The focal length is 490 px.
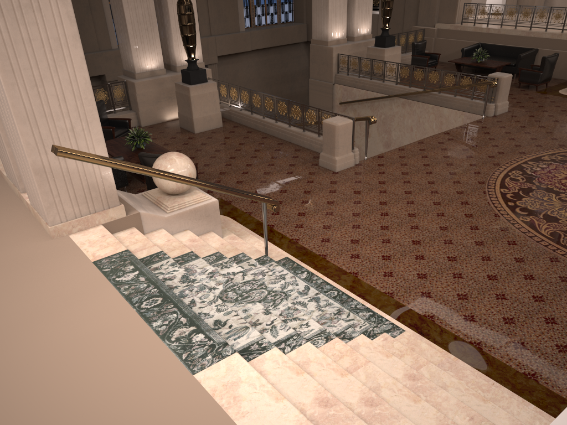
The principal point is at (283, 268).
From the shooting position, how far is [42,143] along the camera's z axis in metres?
4.29

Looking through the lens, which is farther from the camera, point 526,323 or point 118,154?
point 118,154

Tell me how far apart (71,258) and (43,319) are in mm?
871

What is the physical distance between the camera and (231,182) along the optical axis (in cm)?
817

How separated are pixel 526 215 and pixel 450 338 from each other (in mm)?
3099

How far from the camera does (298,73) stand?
22.1m

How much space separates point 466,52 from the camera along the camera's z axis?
14592 mm

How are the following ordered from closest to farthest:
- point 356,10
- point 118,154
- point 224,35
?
point 118,154, point 356,10, point 224,35

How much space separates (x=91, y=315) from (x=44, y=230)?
66.2 inches

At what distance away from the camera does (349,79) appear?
1365 cm

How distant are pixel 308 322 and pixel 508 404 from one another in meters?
1.69

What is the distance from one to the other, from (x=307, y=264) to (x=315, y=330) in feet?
6.59

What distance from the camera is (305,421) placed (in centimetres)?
273

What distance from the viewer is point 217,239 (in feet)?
18.4

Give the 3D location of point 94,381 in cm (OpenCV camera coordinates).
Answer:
(-119, 71, 306)

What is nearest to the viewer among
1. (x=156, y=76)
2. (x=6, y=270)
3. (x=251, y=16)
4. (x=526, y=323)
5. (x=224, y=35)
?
(x=6, y=270)

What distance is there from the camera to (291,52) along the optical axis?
2146 centimetres

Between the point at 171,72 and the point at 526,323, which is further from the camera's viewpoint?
the point at 171,72

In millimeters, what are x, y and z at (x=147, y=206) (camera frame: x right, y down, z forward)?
(-1533, -703, 5501)

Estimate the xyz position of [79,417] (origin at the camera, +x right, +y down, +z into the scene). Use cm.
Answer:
(-118, 86, 282)

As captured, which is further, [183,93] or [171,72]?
[171,72]

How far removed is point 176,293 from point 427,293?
277cm

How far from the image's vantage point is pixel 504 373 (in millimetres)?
4297
